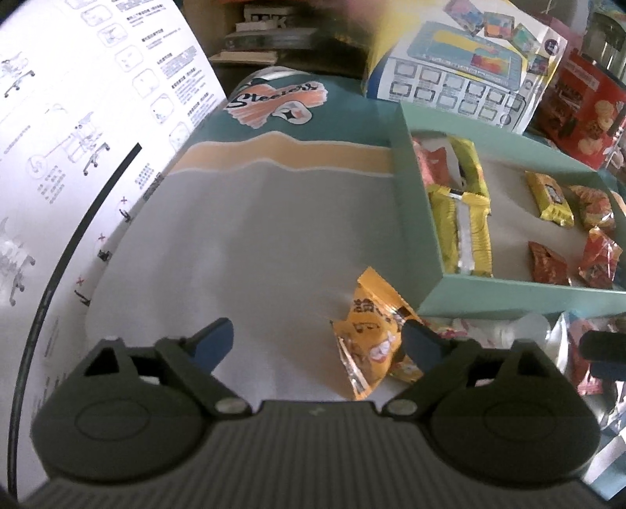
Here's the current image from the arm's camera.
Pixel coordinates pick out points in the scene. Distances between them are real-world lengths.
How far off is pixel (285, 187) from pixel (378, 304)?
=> 15.2 centimetres.
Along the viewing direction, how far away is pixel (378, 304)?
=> 17.7 centimetres.
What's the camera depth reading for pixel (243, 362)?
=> 17.8 centimetres.
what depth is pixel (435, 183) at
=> 27.4 centimetres.
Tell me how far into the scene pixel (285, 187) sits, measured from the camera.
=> 27.5 centimetres.
